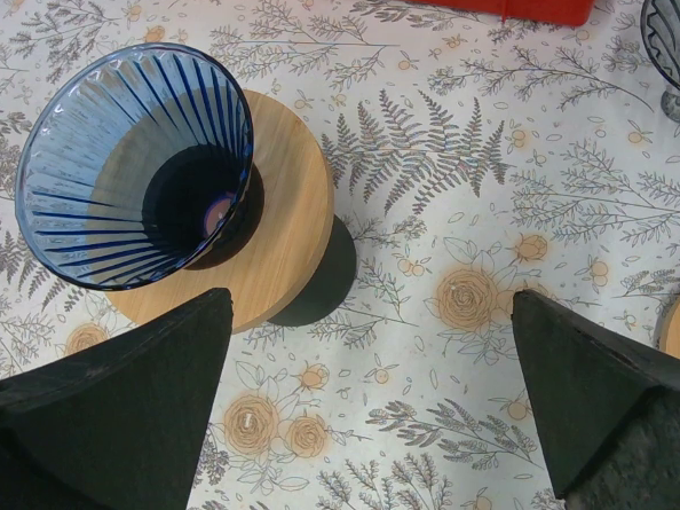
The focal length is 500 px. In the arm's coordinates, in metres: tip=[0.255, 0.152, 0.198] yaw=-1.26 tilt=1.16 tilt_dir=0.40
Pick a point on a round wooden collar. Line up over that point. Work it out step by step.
Round wooden collar: pixel (266, 274)
Spot straight below the gripper: (429, 345)
Error right in the image ~ -0.056 m
Error up in the image ~ 0.021 m
Image right, in the arm's axes = (cos(yaw), sin(yaw)) = (cos(-1.26), sin(-1.26)) = (0.306, -0.952)
Image up, in the arm's axes = (-sin(yaw), cos(yaw)) = (0.952, 0.306)
Move = error right * image right + error up * image up = -0.056 * (0.306, -0.952) + 0.021 * (0.952, 0.306) = (0.003, 0.060) m
New position = tip + move = (0.255, 0.152) + (0.003, 0.060) = (0.258, 0.212) m
Distance to move = sqrt(0.003**2 + 0.060**2) = 0.060 m
Lined up to begin with (within 0.02 m)? 0.060 >= 0.02, so no
